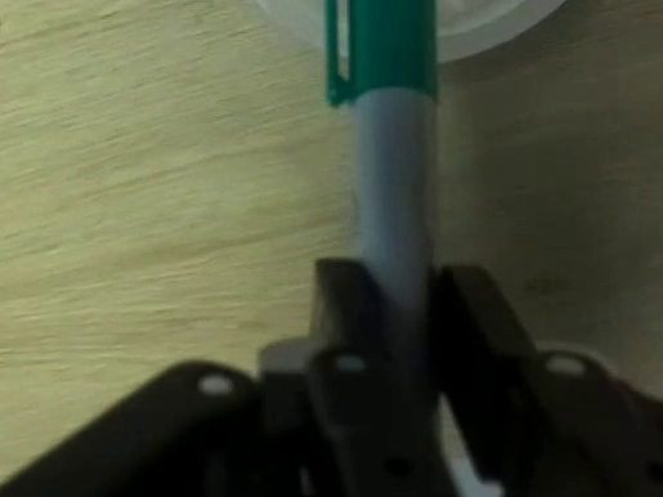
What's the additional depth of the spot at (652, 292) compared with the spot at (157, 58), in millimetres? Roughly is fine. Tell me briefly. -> Looks like 69mm.
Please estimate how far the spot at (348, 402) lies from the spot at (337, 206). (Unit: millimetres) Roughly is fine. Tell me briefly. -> Somewhere around 289mm.
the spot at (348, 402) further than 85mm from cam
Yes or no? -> yes
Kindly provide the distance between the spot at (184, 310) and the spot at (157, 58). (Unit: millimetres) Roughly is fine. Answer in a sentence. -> The distance is about 123mm.
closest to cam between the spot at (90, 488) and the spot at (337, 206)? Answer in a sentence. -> The spot at (90, 488) is closest.
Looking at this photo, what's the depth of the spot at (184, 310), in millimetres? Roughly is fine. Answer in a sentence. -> Its depth is about 431mm.
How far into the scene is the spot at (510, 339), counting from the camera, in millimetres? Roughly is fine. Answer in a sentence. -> That's 144mm.
